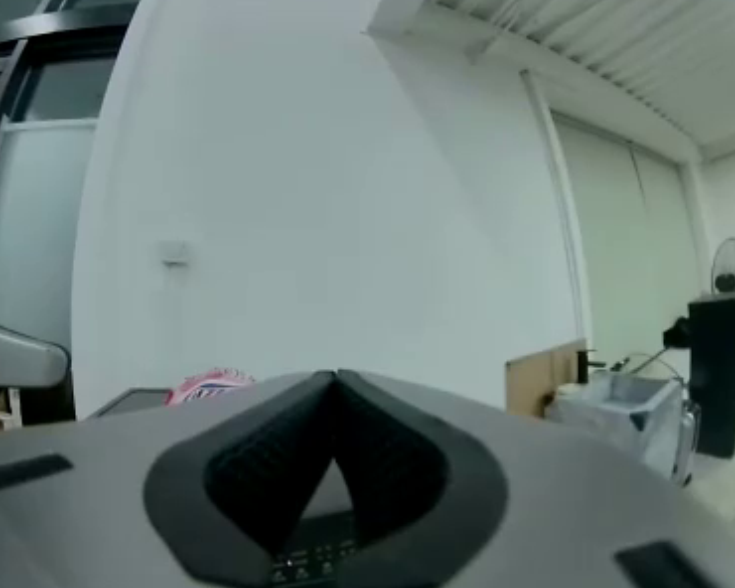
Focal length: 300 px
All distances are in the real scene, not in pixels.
distance the spot at pixel (263, 173) to the spot at pixel (203, 191) - 0.235 metres.
front-most of the spot at pixel (336, 159), the spot at pixel (185, 338) - The spot at pixel (185, 338).
the spot at pixel (463, 348) depth estimate - 1.306 metres.
camera depth of the spot at pixel (245, 201) - 0.996 metres.
lens-to-spot at pixel (263, 173) distance - 1.015 metres.
camera-to-spot at pixel (374, 138) distance - 1.174 metres.
the spot at pixel (203, 191) depth from viewpoint - 0.943 metres.
distance from the spot at pixel (463, 348) to the spot at pixel (185, 338) - 1.092 metres.
